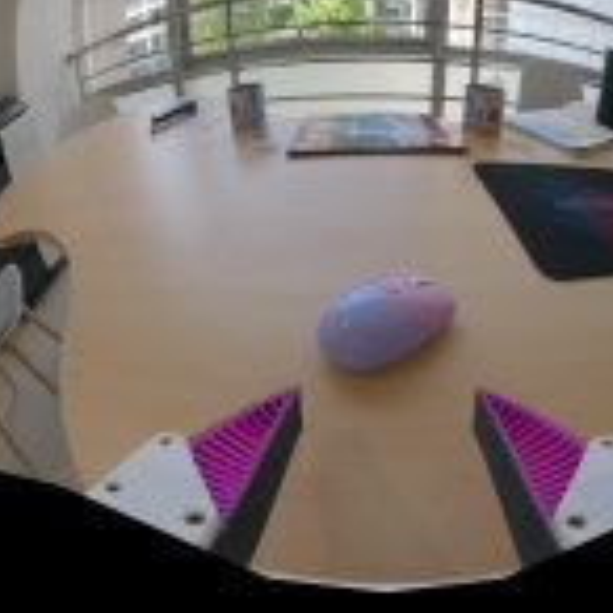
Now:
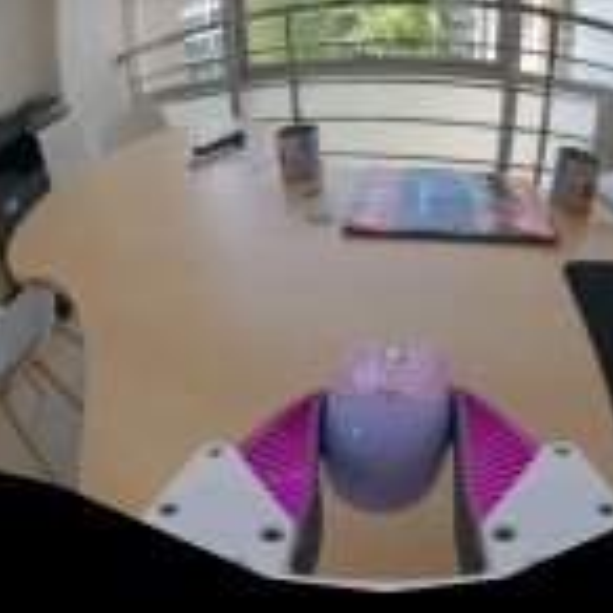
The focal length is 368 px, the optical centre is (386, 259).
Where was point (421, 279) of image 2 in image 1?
[353, 177]
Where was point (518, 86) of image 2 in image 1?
[446, 58]
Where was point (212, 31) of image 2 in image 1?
[150, 29]
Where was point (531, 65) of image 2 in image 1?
[459, 38]
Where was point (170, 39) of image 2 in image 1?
[115, 36]
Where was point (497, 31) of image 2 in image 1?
[426, 9]
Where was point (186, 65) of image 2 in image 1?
[130, 60]
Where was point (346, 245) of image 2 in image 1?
[290, 165]
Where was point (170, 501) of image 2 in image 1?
on the gripper
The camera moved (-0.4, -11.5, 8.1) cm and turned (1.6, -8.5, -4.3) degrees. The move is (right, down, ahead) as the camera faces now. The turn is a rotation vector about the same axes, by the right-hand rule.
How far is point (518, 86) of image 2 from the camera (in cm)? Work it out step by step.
Match in image 1: (446, 58)
Lens distortion: too large to triangulate
Depth ≈ 160.1 cm
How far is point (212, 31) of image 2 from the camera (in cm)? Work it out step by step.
Match in image 1: (150, 29)
Lens distortion: too large to triangulate
Depth ≈ 170.8 cm
